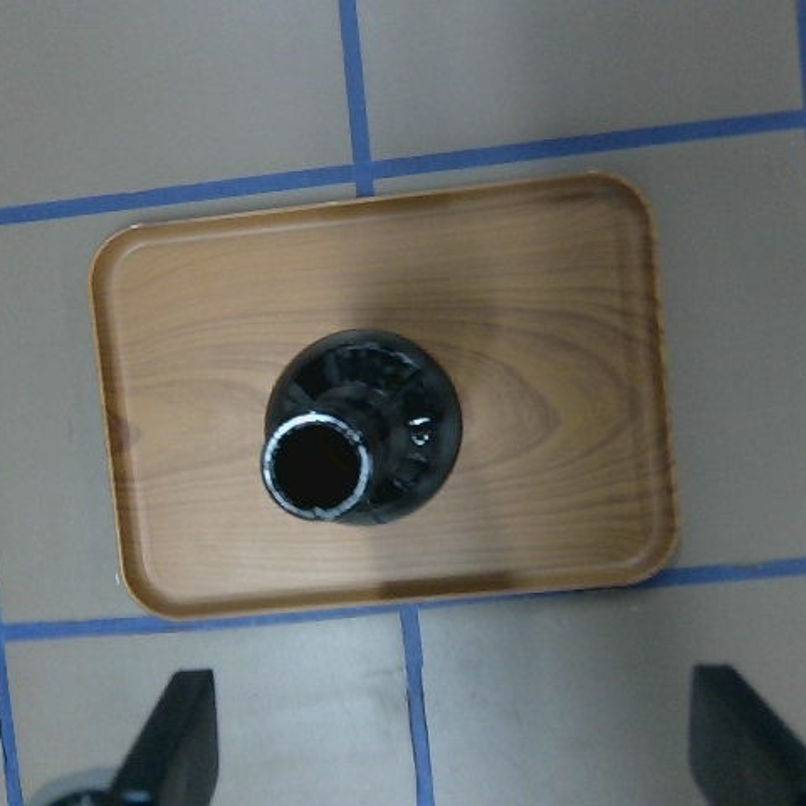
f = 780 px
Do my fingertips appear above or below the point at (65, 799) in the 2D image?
The fingertips appear above the point at (65, 799) in the 2D image.
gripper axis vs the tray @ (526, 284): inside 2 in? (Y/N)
N
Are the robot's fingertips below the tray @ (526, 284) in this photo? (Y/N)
Y.
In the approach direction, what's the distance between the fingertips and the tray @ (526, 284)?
Estimated 27.7 cm.
